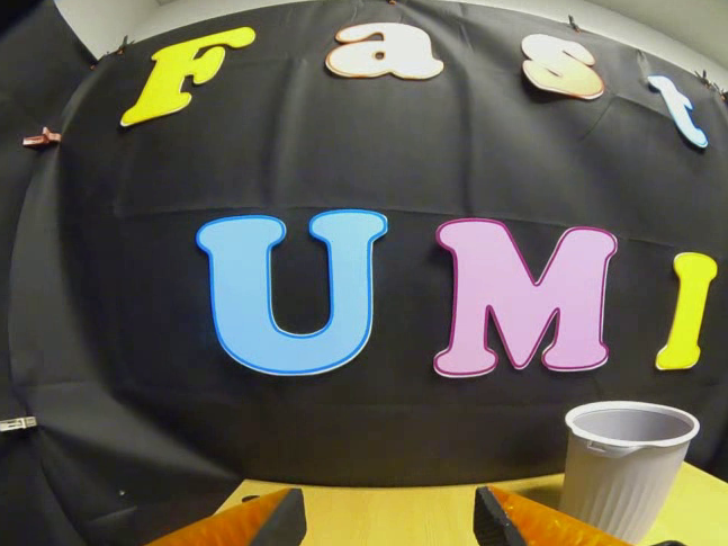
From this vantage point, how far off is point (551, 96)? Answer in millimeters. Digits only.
343
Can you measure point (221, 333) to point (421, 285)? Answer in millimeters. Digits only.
197
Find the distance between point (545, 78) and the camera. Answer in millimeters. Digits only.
348
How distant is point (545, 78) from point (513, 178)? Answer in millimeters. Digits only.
191
